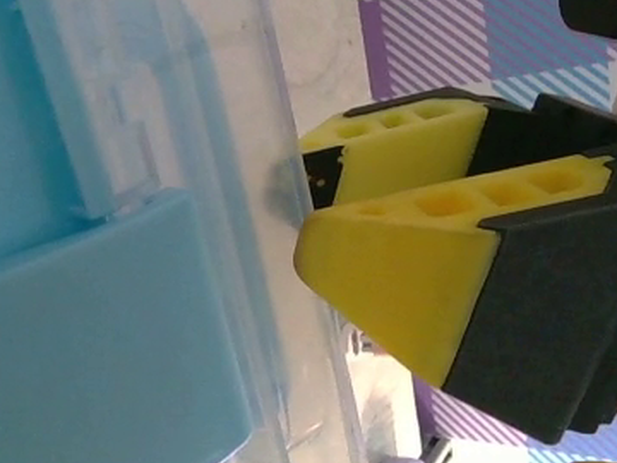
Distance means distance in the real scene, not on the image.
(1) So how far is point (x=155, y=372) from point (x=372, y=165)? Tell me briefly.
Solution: ~9.2 centimetres
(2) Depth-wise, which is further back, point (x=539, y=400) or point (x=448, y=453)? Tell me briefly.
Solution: The more distant is point (x=448, y=453).
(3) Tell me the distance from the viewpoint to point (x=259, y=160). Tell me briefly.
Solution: Roughly 14.6 centimetres from the viewpoint.
